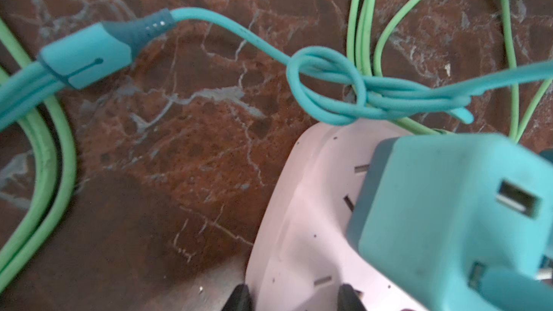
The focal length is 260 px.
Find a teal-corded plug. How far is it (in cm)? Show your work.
Position in the image: (456, 205)
Edges: (422, 304), (483, 134)
Size in pixels = √((483 − 422)² + (304 − 134)²) = 181 px
Real size ≈ 3.7 cm
Distance from the camera = focal length × real size ÷ size in pixels = 260 × 3.7 ÷ 181 = 5.3 cm
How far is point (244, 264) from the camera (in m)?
0.12
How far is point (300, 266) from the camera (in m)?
0.09
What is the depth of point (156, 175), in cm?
10.4
